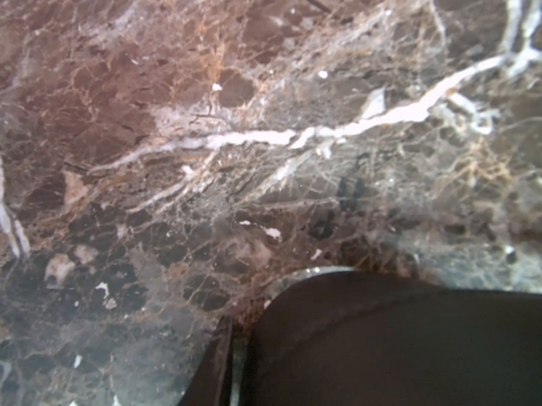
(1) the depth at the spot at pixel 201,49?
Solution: 10.0 cm.
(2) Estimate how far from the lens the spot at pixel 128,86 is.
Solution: 10.0 cm.
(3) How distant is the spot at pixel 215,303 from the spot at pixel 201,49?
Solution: 10.4 cm.
